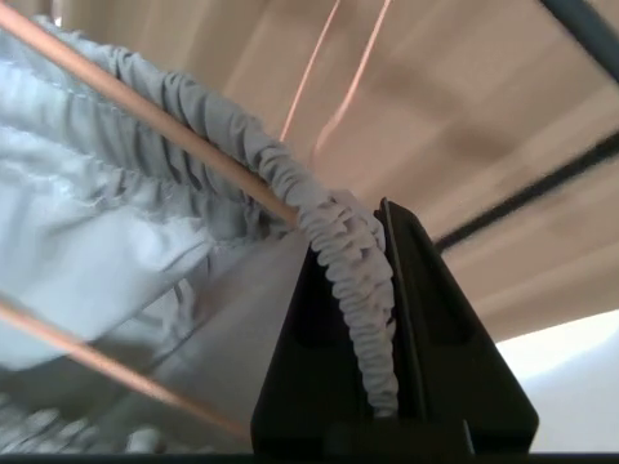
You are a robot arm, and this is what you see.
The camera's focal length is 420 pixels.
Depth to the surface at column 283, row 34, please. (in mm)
621 millimetres
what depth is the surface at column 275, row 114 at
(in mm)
767 millimetres
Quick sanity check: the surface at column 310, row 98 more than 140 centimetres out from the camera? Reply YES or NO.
NO
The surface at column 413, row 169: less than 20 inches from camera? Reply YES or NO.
NO
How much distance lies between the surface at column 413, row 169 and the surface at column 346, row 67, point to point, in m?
0.294 metres
